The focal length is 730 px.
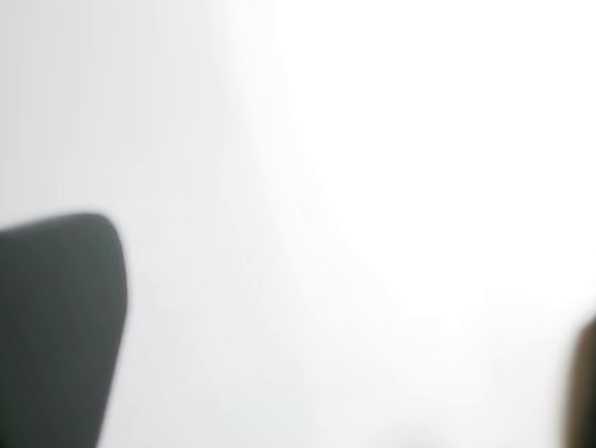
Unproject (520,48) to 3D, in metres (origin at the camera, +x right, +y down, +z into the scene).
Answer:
(0.058, -0.045, 0.189)

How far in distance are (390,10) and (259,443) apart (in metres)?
0.118

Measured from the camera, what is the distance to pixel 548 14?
0.621 ft

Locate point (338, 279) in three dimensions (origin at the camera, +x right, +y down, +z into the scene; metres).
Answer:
(0.011, 0.014, 0.188)

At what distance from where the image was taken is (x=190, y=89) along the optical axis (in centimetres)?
20.6

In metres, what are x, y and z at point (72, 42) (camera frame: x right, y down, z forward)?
(-0.059, -0.048, 0.215)

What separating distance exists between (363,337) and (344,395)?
0.015 metres

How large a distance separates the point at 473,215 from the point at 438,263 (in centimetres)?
1.5

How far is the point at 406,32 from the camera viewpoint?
196 mm

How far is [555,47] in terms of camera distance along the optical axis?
18.7 centimetres

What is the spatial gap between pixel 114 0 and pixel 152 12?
1.1 cm

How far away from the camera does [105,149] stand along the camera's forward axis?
20.8 cm

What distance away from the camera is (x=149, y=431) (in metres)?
0.191

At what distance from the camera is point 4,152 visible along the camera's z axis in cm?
21.4

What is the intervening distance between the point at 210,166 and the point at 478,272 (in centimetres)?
7.6

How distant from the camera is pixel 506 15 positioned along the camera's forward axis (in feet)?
0.629

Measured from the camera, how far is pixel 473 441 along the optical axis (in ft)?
0.567
